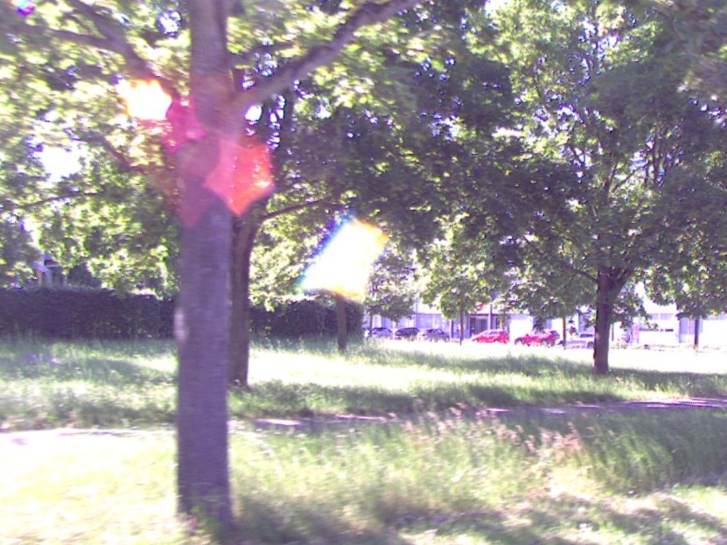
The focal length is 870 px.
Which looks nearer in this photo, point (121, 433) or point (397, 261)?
point (121, 433)

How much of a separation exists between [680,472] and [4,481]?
536cm

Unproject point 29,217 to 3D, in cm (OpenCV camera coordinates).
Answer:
(-564, -87, 1575)

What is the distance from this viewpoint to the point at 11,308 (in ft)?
101

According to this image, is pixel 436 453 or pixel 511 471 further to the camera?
pixel 436 453

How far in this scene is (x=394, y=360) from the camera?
25892mm

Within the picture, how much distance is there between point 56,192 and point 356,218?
21.8 ft

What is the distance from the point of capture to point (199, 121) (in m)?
5.87

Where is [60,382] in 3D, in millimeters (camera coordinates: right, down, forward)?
(-4368, 1573, 13206)

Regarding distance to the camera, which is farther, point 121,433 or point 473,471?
point 121,433

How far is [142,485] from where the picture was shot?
654 centimetres

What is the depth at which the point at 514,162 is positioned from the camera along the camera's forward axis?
15831 mm

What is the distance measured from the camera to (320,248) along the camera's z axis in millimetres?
26891

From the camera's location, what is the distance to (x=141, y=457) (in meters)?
6.82

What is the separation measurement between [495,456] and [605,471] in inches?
38.0

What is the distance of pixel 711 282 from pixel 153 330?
67.9 feet

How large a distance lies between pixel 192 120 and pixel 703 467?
5.21m

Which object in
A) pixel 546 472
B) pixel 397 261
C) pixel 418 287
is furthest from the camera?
pixel 397 261

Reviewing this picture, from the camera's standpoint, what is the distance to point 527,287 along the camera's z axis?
67.9 feet

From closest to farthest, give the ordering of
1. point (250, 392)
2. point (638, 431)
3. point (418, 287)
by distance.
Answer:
point (638, 431) < point (250, 392) < point (418, 287)

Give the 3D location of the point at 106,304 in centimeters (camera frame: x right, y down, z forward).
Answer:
(-924, 120, 3304)

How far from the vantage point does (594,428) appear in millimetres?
7724

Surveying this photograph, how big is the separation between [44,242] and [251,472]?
13341mm
